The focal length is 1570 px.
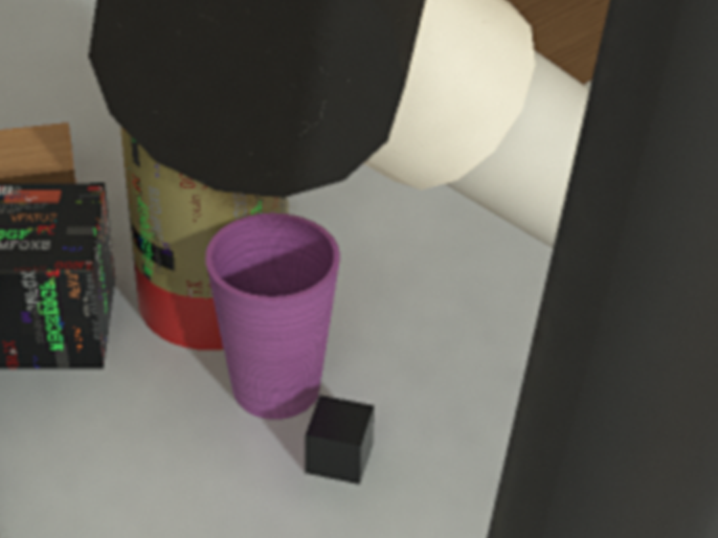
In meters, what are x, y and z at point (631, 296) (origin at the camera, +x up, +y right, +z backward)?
(-0.004, 0.042, -0.244)

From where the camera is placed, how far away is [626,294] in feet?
0.80

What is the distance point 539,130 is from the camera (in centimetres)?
44.9

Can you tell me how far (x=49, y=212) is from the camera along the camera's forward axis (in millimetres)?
847

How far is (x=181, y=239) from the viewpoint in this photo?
2.693 ft

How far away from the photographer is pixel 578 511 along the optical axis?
274 millimetres

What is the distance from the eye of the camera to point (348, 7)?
36.5 cm

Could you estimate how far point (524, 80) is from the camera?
434mm

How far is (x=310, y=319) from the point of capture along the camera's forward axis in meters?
0.79

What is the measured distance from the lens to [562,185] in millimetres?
463
